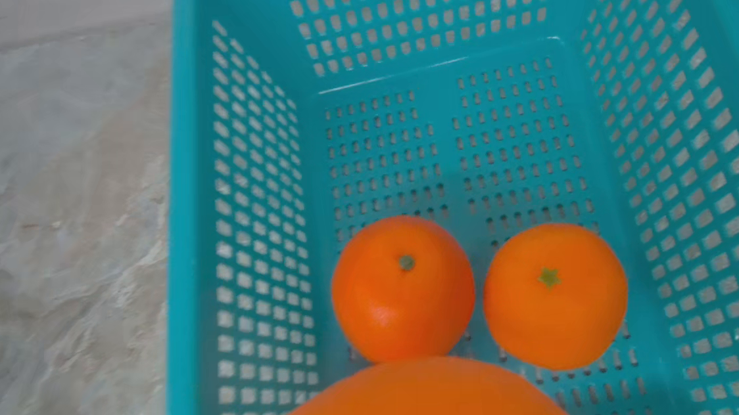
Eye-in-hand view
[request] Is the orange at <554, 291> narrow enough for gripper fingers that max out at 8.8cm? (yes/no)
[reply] yes
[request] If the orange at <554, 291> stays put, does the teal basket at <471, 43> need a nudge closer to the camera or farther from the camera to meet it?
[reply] closer
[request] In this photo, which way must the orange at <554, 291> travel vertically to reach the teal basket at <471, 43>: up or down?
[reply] up
